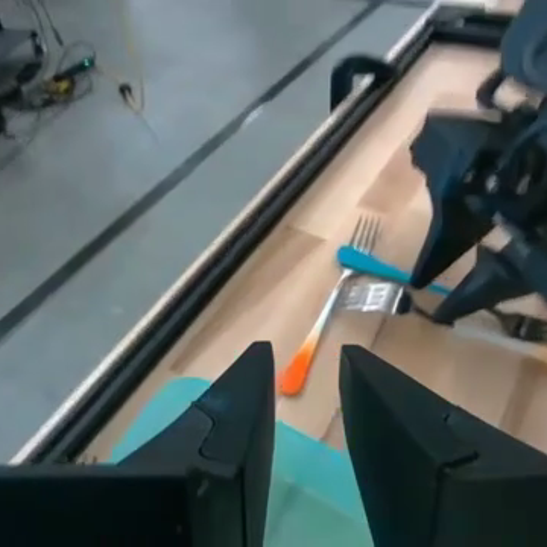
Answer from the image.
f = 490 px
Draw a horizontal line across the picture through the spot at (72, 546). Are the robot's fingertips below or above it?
above
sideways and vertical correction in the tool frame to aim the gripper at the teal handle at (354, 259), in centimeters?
6.6cm right / 7.0cm down
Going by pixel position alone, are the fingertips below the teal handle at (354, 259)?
yes
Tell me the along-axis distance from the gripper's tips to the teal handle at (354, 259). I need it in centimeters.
29.7cm
